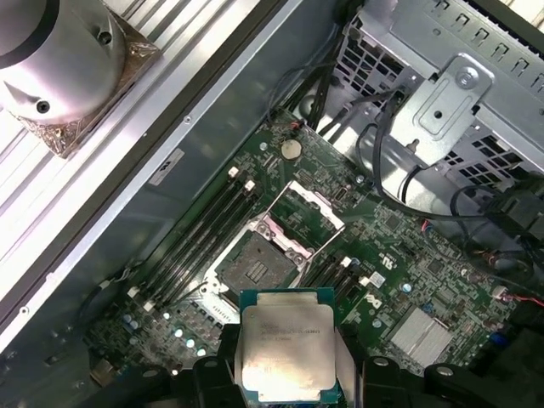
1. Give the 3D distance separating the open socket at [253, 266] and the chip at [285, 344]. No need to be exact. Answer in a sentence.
Measured point to point, the open socket at [253, 266] and the chip at [285, 344] are 0.17 m apart.
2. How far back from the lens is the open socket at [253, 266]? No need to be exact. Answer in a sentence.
The open socket at [253, 266] has a depth from the camera of 0.33 m.
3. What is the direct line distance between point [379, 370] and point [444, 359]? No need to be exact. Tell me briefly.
As the crow flies, point [379, 370] to point [444, 359] is 0.27 m.
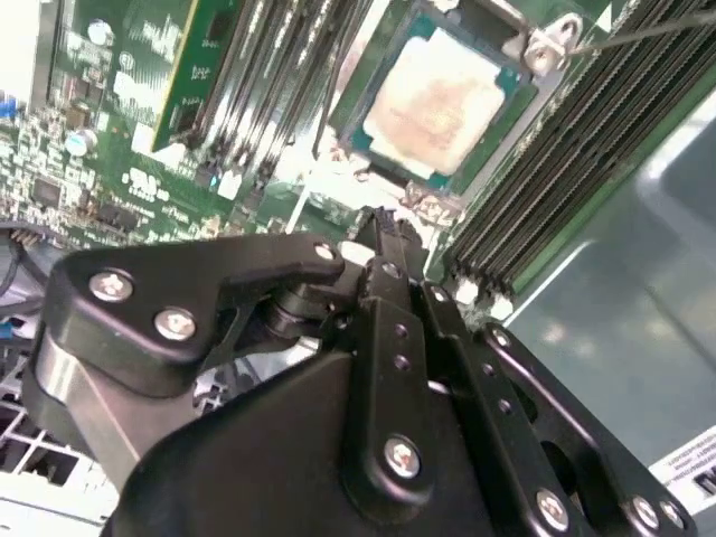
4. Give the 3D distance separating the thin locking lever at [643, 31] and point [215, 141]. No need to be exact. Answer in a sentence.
Measured point to point, the thin locking lever at [643, 31] and point [215, 141] are 0.15 m apart.
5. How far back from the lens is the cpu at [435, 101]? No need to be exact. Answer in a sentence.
The cpu at [435, 101] has a depth from the camera of 0.17 m.
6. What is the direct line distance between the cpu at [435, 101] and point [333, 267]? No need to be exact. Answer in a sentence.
As the crow flies, the cpu at [435, 101] to point [333, 267] is 0.09 m.
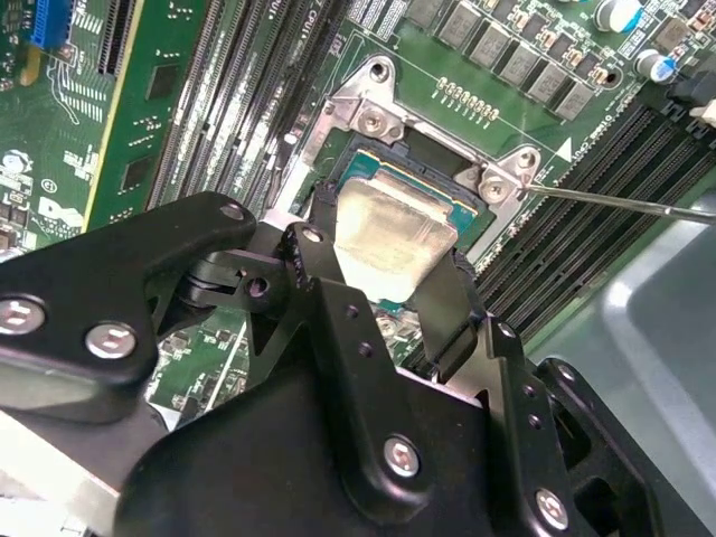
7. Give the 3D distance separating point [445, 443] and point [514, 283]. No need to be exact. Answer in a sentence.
Measured point to point, point [445, 443] and point [514, 283] are 0.11 m apart.
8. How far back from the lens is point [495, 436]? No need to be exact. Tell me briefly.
Point [495, 436] has a depth from the camera of 0.08 m.
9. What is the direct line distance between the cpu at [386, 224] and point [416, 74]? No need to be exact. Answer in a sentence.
As the crow flies, the cpu at [386, 224] to point [416, 74] is 0.05 m.
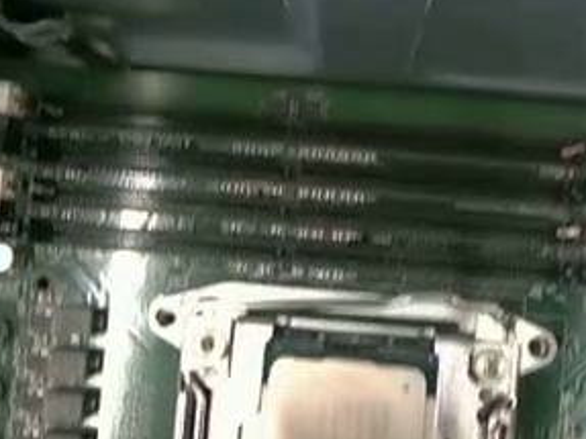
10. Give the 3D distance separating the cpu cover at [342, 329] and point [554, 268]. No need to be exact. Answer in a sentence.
Measured point to point, the cpu cover at [342, 329] and point [554, 268] are 0.06 m apart.
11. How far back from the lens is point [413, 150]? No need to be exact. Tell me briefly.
Point [413, 150] has a depth from the camera of 0.20 m.
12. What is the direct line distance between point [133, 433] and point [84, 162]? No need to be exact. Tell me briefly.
As the crow flies, point [133, 433] to point [84, 162] is 0.07 m.
